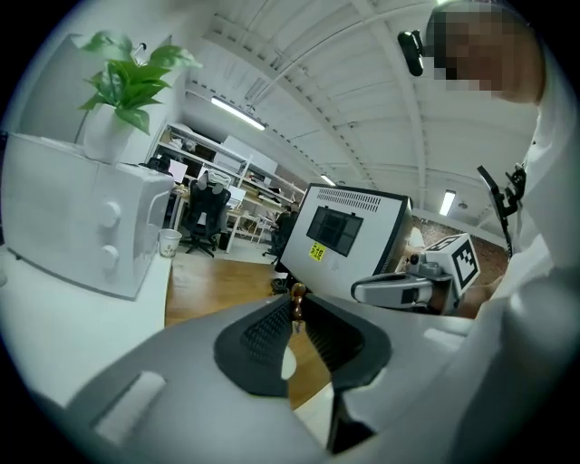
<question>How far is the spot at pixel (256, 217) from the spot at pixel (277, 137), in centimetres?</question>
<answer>219.1 centimetres</answer>
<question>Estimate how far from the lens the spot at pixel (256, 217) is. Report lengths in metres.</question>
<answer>3.393 metres</answer>
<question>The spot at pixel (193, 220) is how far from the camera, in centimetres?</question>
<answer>150.1 centimetres</answer>
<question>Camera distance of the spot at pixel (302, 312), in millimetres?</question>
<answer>105 millimetres</answer>
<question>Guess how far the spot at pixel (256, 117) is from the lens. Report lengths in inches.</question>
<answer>104.3 inches</answer>
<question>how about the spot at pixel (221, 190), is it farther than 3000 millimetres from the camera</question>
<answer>no</answer>
